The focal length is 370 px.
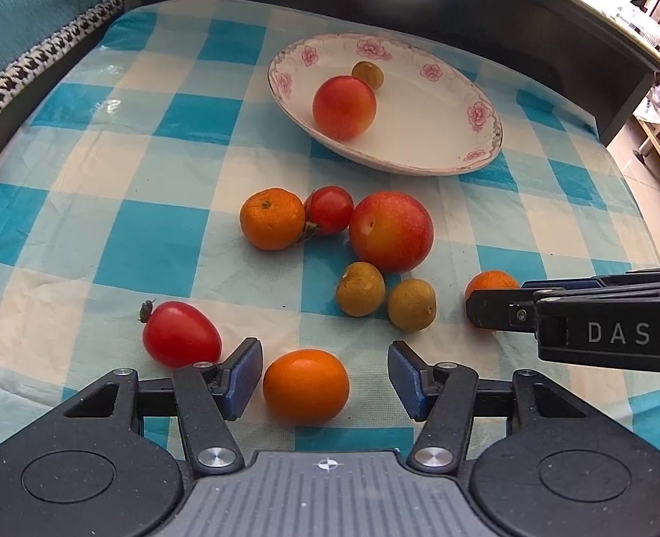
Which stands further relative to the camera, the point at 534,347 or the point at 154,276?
the point at 534,347

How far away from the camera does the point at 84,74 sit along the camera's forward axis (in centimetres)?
23.7

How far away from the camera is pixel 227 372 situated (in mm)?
109

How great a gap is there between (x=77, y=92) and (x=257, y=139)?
0.17 metres

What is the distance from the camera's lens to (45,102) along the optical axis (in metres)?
0.21

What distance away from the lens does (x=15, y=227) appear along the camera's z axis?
16.4 centimetres

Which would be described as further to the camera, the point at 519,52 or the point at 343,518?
the point at 519,52

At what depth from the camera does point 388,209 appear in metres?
0.18

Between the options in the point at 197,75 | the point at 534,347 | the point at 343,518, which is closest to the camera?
the point at 343,518

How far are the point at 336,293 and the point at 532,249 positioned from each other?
0.514 ft

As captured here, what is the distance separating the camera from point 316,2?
0.952 feet

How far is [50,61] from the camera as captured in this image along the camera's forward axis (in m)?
0.20

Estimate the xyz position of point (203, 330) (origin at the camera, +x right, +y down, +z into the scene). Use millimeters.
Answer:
(-53, 26, 148)

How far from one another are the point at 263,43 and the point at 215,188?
19.2 centimetres

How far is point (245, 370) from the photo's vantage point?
122 mm

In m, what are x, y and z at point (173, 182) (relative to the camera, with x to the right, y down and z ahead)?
(-0.097, -0.053, 0.210)

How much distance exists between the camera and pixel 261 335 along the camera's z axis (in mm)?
175

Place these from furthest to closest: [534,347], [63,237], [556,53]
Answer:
[556,53] → [534,347] → [63,237]

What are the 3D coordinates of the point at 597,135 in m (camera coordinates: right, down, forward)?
(0.339, -0.167, 0.353)

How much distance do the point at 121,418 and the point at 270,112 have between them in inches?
9.61

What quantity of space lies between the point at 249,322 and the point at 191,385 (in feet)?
0.28

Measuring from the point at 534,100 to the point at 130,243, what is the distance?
423 mm

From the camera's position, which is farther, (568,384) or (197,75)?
(197,75)
